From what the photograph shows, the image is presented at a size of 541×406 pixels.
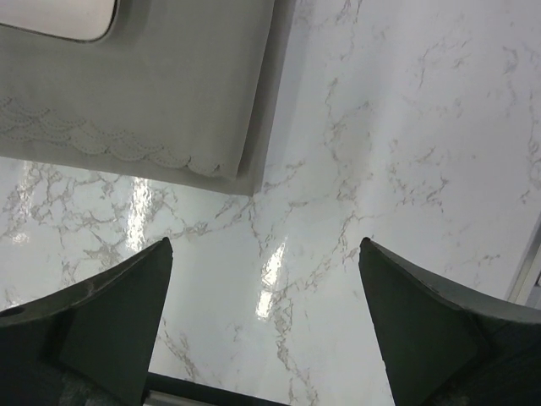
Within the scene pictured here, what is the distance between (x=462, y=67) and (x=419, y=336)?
24.9 centimetres

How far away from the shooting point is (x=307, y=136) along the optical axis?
276mm

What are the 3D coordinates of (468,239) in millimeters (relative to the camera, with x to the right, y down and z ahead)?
(176, 32, 289)

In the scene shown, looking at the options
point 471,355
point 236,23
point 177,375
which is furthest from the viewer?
point 177,375

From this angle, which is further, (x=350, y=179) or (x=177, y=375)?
(x=177, y=375)

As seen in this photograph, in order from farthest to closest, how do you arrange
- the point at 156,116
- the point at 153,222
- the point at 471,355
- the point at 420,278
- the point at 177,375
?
the point at 177,375, the point at 153,222, the point at 156,116, the point at 420,278, the point at 471,355

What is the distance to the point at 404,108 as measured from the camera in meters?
0.268

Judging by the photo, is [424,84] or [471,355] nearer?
[471,355]

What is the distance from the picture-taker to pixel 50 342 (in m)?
0.067

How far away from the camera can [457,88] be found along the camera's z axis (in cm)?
26.3

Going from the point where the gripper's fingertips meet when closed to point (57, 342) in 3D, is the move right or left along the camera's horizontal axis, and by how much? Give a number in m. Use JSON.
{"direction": "left", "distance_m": 0.043}

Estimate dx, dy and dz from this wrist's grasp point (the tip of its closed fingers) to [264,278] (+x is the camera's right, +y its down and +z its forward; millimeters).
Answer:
(-3, 48, 156)

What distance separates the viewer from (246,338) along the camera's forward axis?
0.318 m

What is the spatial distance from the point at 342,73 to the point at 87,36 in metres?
0.193

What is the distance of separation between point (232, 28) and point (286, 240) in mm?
178

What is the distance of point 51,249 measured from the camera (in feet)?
1.009

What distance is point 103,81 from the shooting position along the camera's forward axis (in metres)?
0.266

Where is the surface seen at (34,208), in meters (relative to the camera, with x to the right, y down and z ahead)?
(-0.215, 0.004, 0.300)

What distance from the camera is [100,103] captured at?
0.269m

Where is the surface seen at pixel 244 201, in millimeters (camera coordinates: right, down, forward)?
(-21, -2, 291)

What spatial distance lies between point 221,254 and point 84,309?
223 millimetres

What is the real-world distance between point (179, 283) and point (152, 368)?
99mm

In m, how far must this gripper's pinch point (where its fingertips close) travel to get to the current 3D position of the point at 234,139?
0.118

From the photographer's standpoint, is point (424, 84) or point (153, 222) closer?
point (424, 84)

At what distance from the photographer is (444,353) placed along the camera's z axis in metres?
0.078

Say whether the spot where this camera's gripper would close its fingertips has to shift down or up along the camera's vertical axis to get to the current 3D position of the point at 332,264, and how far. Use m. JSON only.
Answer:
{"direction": "down", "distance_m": 0.034}

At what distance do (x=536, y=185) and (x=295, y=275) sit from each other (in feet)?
0.719
